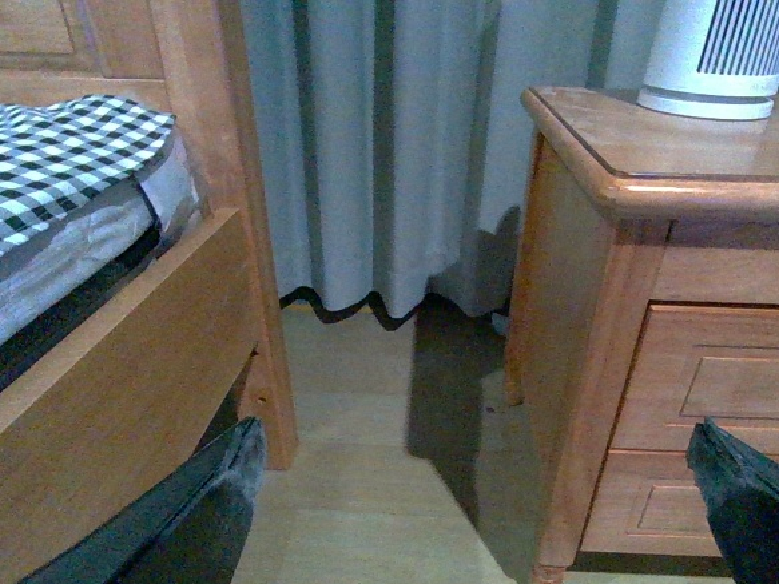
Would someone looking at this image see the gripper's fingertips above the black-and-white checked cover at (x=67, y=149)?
no

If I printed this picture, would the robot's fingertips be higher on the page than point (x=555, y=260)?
no

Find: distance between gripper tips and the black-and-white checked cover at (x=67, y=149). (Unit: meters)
~0.409 m

